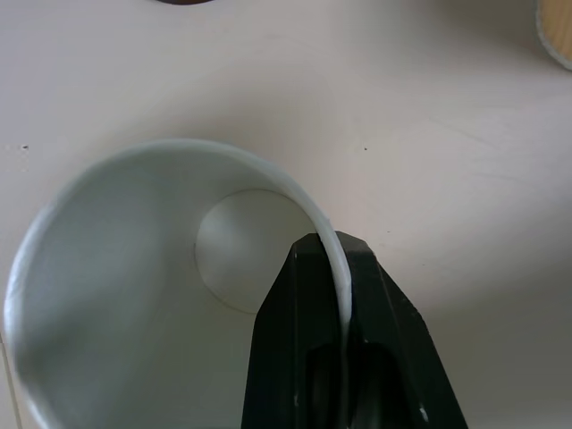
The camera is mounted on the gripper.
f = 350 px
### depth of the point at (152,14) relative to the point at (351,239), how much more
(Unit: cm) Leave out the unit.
10.9

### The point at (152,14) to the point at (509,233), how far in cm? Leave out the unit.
20.3

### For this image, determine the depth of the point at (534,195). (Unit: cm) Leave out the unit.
13.5

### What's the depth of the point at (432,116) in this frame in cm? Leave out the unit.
14.6

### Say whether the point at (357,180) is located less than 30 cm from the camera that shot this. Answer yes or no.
yes

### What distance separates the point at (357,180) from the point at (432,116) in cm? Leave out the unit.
4.0

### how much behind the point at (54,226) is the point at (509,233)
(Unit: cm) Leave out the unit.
6.6

